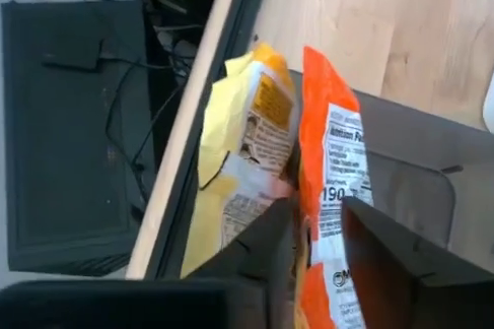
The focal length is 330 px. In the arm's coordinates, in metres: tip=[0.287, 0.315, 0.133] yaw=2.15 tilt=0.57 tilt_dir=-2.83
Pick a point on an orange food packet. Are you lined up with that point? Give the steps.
Orange food packet: at (330, 167)
Spot straight below the gripper: (309, 207)
Offset right in the image ≈ 0.010 m
Offset up in the image ≈ 0.015 m
Image right, in the arm's axes = (cos(yaw), sin(yaw)) = (cos(2.15), sin(2.15)) = (-0.547, 0.837)
Image up, in the arm's axes = (-sin(yaw), cos(yaw)) = (-0.837, -0.547)
Move = offset right * image right + offset up * image up = 0.010 * (-0.547, 0.837) + 0.015 * (-0.837, -0.547) = (-0.018, 0.000) m
New position = tip + move = (0.287, 0.315) + (-0.018, 0.000) = (0.269, 0.315) m
Distance to move = sqrt((-0.018)^2 + 0.000^2) = 0.018 m
Lined up (within 0.02 m)? 0.018 < 0.02, so yes
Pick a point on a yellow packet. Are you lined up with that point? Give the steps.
Yellow packet: at (244, 137)
Spot straight below the gripper: (309, 207)
Offset right in the image ≈ -0.022 m
Offset up in the image ≈ 0.023 m
Image right, in the arm's axes = (cos(yaw), sin(yaw)) = (cos(2.15), sin(2.15)) = (-0.547, 0.837)
Image up, in the arm's axes = (-sin(yaw), cos(yaw)) = (-0.837, -0.547)
Move = offset right * image right + offset up * image up = -0.022 * (-0.547, 0.837) + 0.023 * (-0.837, -0.547) = (-0.007, -0.031) m
New position = tip + move = (0.287, 0.315) + (-0.007, -0.031) = (0.280, 0.284) m
Distance to move = sqrt((-0.007)^2 + (-0.031)^2) = 0.032 m
Lined up (within 0.02 m)? 0.032 >= 0.02, so no
